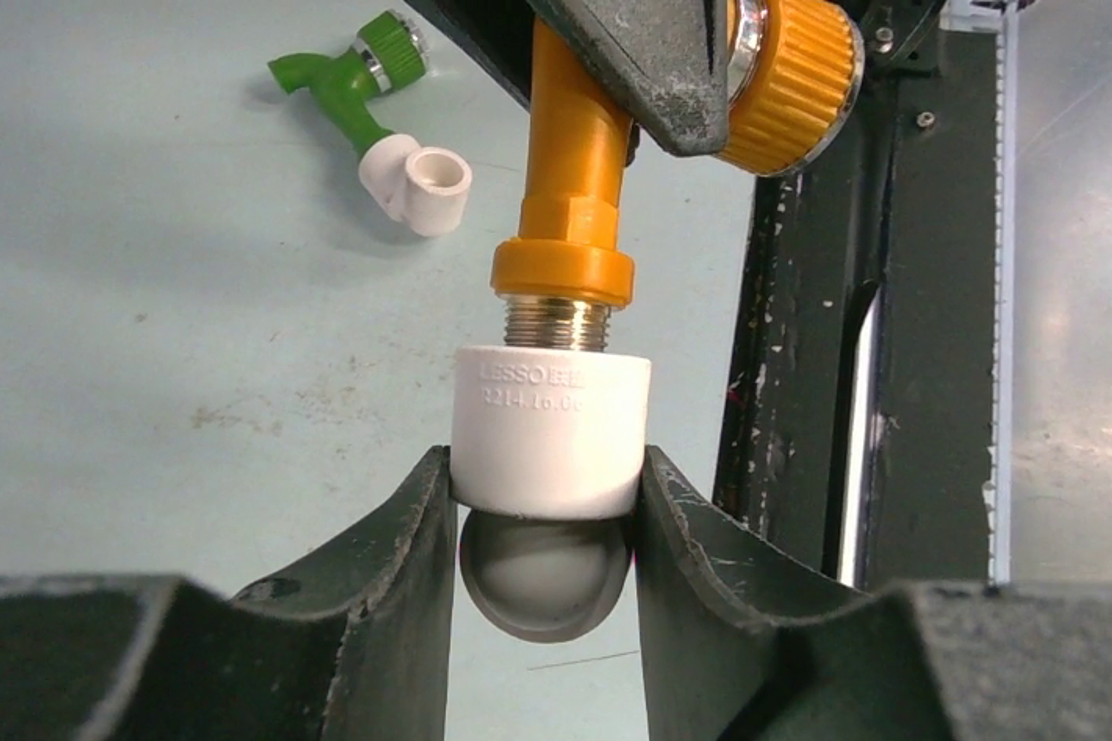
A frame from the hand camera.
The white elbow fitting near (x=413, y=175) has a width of 0.039 metres.
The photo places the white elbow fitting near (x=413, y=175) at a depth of 0.328 metres.
